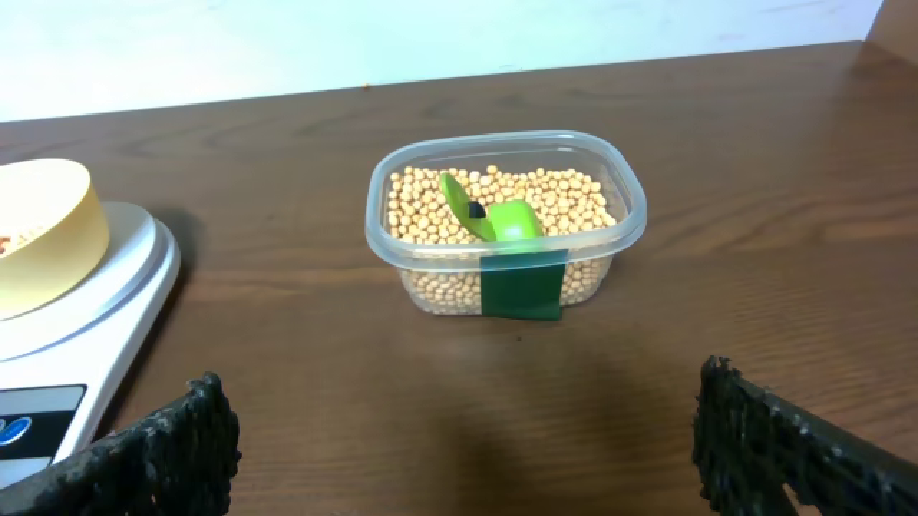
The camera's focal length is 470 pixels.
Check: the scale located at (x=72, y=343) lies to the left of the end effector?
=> Yes
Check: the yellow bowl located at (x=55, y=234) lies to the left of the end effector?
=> Yes
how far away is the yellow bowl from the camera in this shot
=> Roughly 0.260 m
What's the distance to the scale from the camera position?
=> Roughly 0.275 m
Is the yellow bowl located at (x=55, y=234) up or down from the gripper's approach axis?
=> Down
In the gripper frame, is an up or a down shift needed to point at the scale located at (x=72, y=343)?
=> Down
